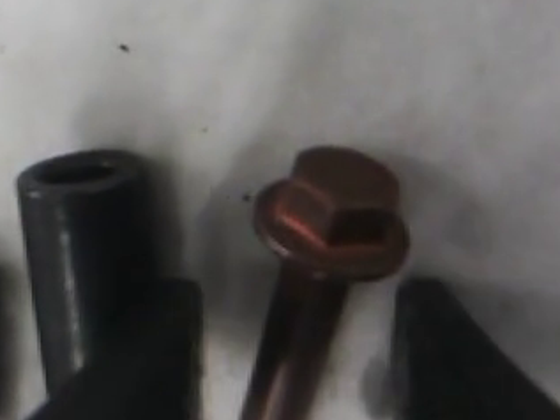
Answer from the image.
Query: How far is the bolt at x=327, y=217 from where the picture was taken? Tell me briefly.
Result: Roughly 109mm.
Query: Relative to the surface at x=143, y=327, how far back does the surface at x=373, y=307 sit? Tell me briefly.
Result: Approximately 25mm.
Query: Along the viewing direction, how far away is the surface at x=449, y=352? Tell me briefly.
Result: 98mm, roughly.
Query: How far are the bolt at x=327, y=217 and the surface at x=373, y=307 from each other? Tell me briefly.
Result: Roughly 24mm in a straight line.
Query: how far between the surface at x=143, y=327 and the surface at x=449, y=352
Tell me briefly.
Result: Just about 35mm.
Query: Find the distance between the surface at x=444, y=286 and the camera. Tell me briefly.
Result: Looks like 117mm.
